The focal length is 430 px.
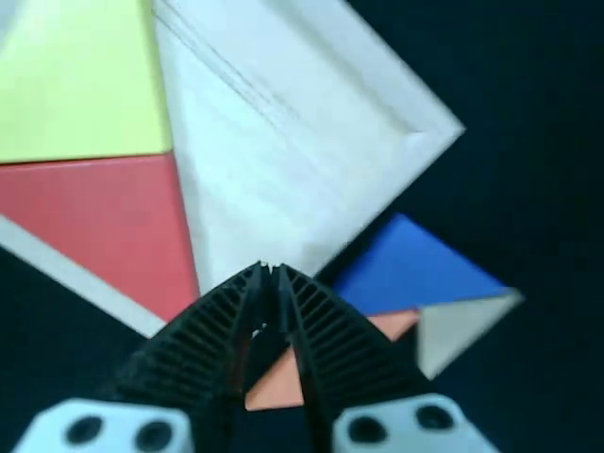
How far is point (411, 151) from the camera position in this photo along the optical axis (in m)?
0.144

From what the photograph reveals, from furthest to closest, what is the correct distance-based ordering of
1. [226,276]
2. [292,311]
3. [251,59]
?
[226,276] → [251,59] → [292,311]

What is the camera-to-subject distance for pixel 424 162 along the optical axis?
0.146 m

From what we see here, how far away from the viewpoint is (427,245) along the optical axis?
15.1 cm

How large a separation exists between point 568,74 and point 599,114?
0.019 metres

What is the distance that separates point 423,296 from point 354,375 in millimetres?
78

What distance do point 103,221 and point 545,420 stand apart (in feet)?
0.663

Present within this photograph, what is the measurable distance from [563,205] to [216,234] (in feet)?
0.411

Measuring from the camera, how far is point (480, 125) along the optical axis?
144 mm

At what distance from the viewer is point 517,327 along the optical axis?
6.80 inches

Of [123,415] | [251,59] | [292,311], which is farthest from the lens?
[251,59]

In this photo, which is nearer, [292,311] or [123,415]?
[123,415]

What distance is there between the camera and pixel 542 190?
0.502 ft

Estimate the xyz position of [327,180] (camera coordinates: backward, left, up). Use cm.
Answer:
(-14.5, -1.0, 1.3)

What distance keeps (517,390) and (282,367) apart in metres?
0.103

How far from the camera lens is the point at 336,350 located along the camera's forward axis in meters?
0.093

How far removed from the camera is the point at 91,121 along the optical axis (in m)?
0.132

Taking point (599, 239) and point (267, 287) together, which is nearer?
point (267, 287)

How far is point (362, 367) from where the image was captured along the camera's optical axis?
0.290ft

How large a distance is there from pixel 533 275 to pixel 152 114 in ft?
0.489

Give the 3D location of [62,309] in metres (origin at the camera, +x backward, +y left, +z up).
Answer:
(-0.157, 0.085, -0.032)

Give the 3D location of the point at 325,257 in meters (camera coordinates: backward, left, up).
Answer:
(-0.155, -0.010, -0.013)
